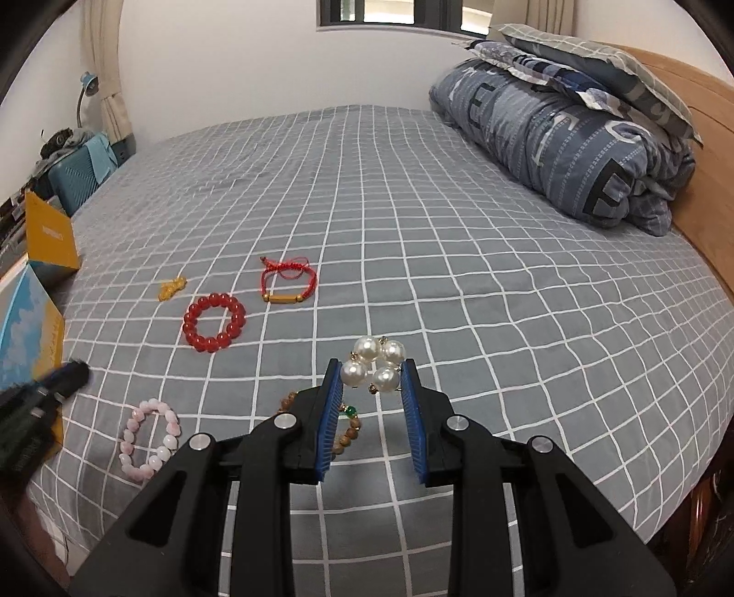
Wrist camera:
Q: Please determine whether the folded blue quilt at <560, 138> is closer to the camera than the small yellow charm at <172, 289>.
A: No.
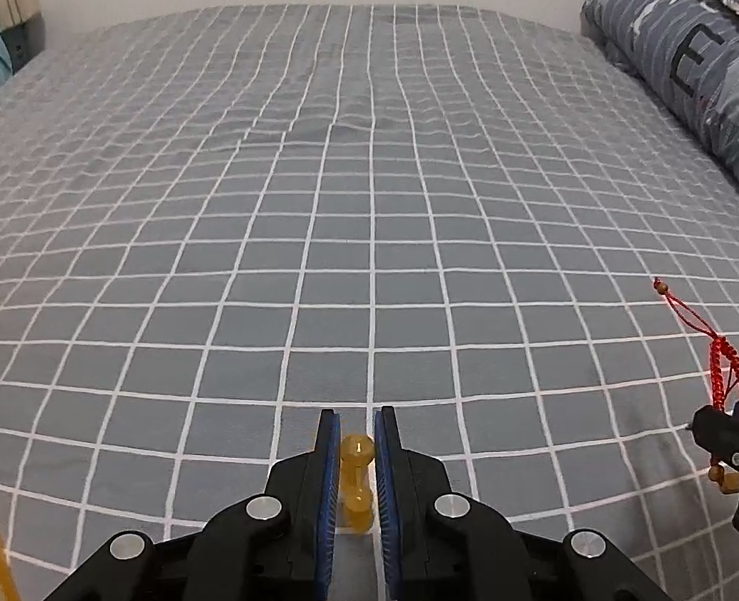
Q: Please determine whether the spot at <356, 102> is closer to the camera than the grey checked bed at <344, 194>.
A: No.
